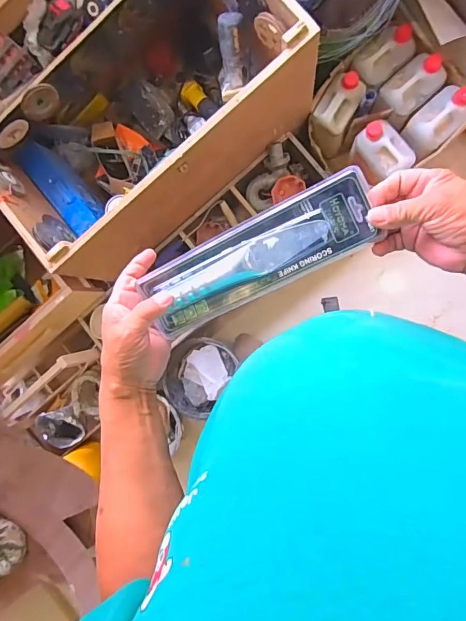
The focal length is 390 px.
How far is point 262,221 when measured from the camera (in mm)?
420

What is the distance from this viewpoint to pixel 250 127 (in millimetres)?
1004

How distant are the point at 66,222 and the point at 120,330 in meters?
0.91

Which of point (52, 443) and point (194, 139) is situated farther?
point (52, 443)

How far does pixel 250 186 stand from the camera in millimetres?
1221

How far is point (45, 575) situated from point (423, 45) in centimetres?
198.5

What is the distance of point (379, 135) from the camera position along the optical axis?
113.6 cm

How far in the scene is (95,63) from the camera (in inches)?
41.36

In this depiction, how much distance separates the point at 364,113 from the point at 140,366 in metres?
1.14

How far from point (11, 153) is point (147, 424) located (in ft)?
3.36

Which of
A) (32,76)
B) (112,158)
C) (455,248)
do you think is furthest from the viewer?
(112,158)

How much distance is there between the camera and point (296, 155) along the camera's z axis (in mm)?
1218

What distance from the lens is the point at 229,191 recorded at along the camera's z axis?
1208mm

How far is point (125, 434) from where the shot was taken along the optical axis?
0.42m

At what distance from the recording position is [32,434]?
141.5 centimetres

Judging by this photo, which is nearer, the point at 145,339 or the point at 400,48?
the point at 145,339

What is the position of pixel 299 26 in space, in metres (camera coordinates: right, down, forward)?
(0.140, -0.597, 0.828)

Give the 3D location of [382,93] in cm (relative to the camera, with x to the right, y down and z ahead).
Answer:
(43.6, -63.3, 115.0)

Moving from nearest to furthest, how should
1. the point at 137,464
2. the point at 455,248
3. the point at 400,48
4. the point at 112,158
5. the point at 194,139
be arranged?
the point at 455,248
the point at 137,464
the point at 194,139
the point at 400,48
the point at 112,158

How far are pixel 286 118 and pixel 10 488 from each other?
4.388ft

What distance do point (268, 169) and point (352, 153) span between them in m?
0.28

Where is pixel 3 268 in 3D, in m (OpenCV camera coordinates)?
(-0.681, -0.124, 1.169)

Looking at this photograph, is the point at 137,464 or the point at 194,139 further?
the point at 194,139
